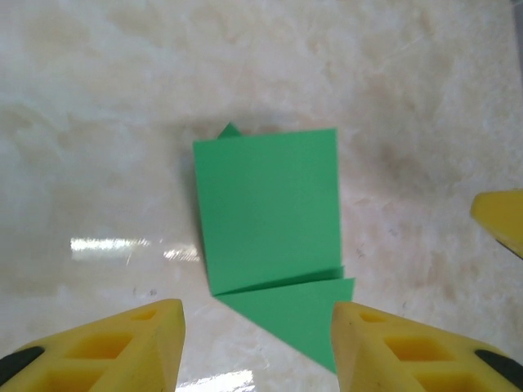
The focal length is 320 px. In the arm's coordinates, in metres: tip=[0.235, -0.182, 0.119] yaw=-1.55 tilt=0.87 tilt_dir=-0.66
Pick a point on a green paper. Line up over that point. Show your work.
Green paper: pixel (267, 187)
Spot straight below the gripper: (143, 286)
Offset right in the picture ≈ 0.058 m
Offset up in the picture ≈ 0.058 m
Picture right, in the arm's axes = (cos(yaw), sin(yaw)) = (cos(-1.55), sin(-1.55)) = (0.021, -1.000)
Picture up, in the arm's axes = (-sin(yaw), cos(yaw)) = (1.000, 0.021)
Move = offset right × picture right + offset up × picture up = 0.058 × (0.021, -1.000) + 0.058 × (1.000, 0.021) = (0.059, -0.057) m
Goal = tip + move = (0.235, -0.182) + (0.059, -0.057) = (0.294, -0.239) m
Distance to move = √(0.059² + (-0.057)²) = 0.082 m
Lined up before the move (within 0.02 m)? 0.082 ≥ 0.02, so no
